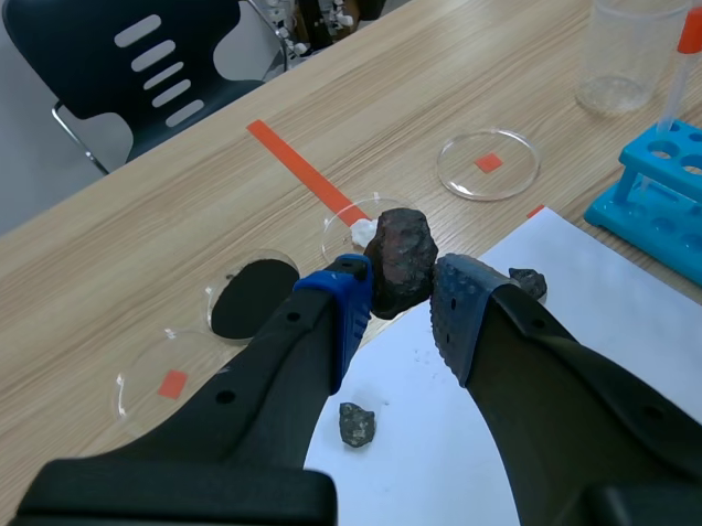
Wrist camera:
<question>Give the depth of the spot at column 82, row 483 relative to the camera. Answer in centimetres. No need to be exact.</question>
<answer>approx. 5 cm</answer>
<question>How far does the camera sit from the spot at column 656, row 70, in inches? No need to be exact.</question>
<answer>approx. 15 in</answer>
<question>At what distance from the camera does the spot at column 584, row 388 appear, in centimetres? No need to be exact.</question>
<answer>approx. 8 cm</answer>
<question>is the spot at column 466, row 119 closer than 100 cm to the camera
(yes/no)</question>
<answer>yes</answer>
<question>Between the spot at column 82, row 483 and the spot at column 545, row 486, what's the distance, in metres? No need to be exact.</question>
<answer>approx. 0.09 m</answer>
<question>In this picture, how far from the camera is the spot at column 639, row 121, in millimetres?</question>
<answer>approx. 401 mm</answer>
